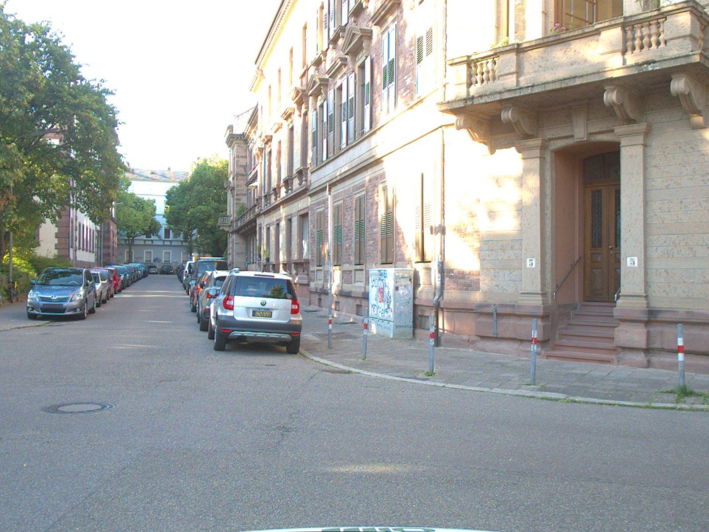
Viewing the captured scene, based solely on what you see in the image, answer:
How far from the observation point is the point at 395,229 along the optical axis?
18918 mm

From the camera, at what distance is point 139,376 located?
1072 cm

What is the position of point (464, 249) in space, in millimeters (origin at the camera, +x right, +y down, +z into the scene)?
(2329, -334, 15231)

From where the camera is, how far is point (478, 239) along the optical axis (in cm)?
1502

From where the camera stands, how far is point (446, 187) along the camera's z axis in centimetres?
1554

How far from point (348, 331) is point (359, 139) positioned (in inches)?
252

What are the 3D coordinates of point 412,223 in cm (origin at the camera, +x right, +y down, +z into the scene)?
(142, -99, 1769)

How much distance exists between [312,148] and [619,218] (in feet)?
54.6

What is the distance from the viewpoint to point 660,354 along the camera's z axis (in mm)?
12377

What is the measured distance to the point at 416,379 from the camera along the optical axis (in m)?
11.6

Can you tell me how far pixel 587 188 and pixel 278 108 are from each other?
25092mm

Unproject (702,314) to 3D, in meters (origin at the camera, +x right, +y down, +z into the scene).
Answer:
(5.68, 0.76, 11.82)

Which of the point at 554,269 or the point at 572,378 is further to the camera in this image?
the point at 554,269

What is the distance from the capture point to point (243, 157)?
62.4 metres

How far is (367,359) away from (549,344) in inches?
139

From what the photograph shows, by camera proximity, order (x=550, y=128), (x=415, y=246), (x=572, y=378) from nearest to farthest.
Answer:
(x=572, y=378), (x=550, y=128), (x=415, y=246)

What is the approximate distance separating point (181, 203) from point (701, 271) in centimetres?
6970

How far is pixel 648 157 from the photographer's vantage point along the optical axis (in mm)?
12495

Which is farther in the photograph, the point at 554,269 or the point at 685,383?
the point at 554,269

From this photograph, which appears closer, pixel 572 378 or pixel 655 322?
pixel 572 378

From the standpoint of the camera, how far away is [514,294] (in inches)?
562

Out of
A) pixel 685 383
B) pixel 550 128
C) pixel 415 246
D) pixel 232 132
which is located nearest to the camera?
pixel 685 383

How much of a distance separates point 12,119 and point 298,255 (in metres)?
15.0
